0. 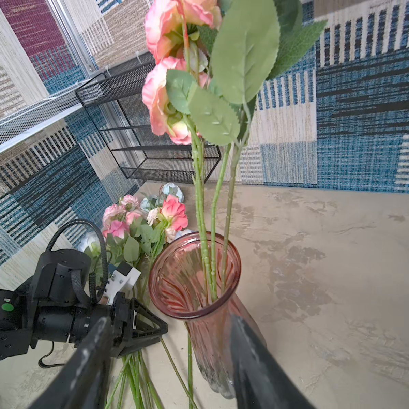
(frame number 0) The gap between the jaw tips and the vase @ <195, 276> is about 18.2 centimeters.
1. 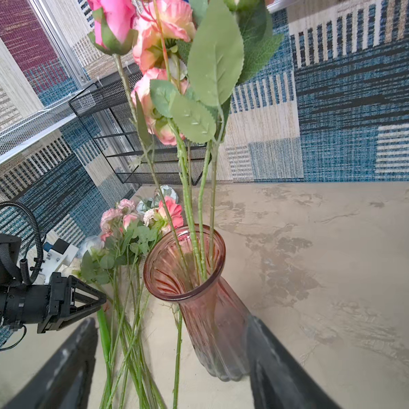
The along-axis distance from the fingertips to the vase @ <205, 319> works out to 11.8 centimeters.
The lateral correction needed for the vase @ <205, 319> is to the right.
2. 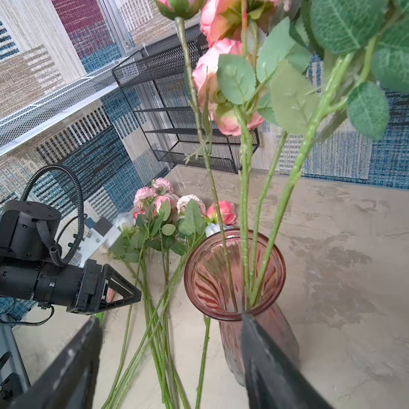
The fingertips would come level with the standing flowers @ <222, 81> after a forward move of 15.2 centimeters.
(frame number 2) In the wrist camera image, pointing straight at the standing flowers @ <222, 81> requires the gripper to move up.
